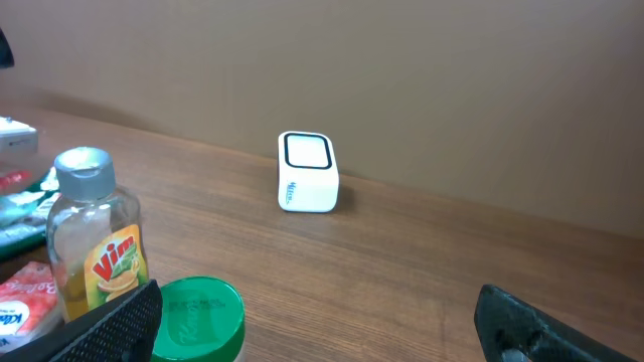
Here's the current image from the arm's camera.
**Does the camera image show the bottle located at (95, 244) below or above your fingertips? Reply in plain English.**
The bottle located at (95, 244) appears above the fingertips in the camera image.

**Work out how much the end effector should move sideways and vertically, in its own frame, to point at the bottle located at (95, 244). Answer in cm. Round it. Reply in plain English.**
Go 15 centimeters left and 6 centimeters down.

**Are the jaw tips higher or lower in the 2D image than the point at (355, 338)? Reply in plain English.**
The jaw tips are higher in the 2D image.

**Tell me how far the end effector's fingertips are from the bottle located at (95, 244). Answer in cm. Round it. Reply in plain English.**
19 centimeters.

